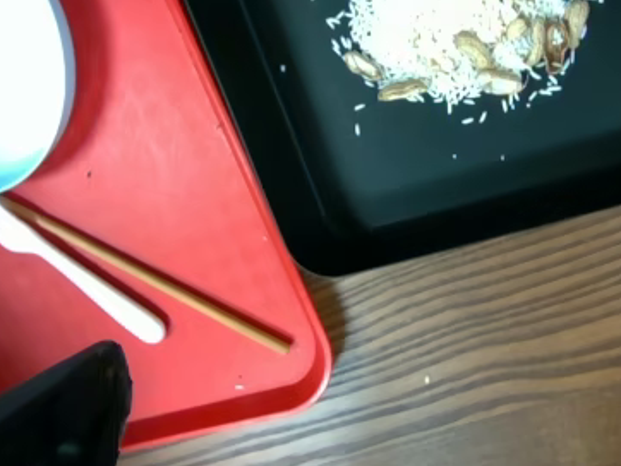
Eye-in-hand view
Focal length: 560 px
Operator: The white fork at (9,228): how far in front of the fingers, along the direction the hand points, in inches? A rough figure will do.
Robot: 10
Operator: The red tray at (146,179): how far in front of the fingers, along the direction the hand points, in inches? A rough figure will do.
Robot: 10
Operator: The gripper must shift which way to line up with the red tray, left or right?
Robot: left
